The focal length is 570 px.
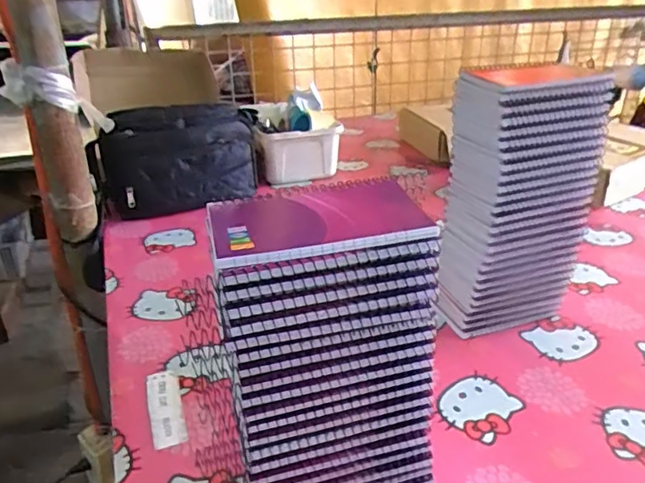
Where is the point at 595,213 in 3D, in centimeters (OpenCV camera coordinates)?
(45.8, -4.8, 95.1)

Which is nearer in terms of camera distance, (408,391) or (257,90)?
(408,391)

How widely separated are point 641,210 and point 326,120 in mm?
579

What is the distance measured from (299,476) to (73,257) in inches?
24.22

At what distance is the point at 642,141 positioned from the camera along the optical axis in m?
1.056

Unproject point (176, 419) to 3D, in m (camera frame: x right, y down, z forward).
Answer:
(-0.142, 0.173, 0.553)

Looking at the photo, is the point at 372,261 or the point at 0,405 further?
the point at 0,405

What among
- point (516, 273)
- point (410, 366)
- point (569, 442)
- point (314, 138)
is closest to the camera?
point (410, 366)

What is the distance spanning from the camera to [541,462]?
498 mm

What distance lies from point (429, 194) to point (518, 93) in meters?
0.488

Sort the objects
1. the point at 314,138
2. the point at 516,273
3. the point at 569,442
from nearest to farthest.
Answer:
the point at 569,442, the point at 516,273, the point at 314,138

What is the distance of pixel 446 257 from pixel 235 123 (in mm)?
516

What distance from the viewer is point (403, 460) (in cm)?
41.5

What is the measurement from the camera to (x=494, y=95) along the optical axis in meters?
0.540

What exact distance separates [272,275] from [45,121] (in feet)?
2.105

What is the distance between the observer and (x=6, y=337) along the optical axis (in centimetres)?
203.7

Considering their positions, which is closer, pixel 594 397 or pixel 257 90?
pixel 594 397

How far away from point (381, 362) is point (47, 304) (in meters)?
2.174

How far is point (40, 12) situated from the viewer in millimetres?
750

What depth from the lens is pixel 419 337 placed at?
0.375 meters

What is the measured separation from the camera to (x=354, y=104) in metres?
1.635

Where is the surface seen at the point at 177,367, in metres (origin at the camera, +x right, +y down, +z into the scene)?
(-0.158, 0.137, 0.619)

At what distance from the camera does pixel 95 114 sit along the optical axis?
826 millimetres
